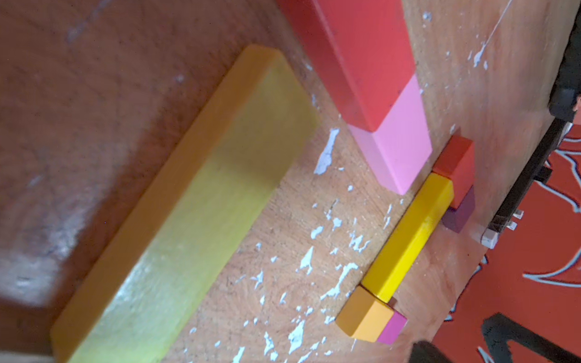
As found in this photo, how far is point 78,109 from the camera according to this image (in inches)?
2.35

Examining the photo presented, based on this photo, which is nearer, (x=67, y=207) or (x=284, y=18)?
(x=67, y=207)

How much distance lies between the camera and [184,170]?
75 mm

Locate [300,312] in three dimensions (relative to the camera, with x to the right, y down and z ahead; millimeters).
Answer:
(5, 68, 173)

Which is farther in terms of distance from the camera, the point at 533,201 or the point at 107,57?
the point at 533,201

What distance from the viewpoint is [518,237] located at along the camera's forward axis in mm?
692

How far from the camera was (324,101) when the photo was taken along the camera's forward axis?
119mm

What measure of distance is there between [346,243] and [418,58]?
9.6 centimetres

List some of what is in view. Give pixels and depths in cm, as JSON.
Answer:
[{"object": "long yellow block", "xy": [187, 220], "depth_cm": 7.6}]

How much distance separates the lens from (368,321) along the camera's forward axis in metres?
0.22

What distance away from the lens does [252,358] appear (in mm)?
155

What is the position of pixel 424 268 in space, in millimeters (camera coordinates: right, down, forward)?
(136, 85, 338)

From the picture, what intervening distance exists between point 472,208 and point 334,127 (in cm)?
23.5

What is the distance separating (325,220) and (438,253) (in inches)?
9.89

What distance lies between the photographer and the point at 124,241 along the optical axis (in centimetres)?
7.4

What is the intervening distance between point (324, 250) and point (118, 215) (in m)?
0.11

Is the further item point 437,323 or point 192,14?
point 437,323

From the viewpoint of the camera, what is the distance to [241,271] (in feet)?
0.40
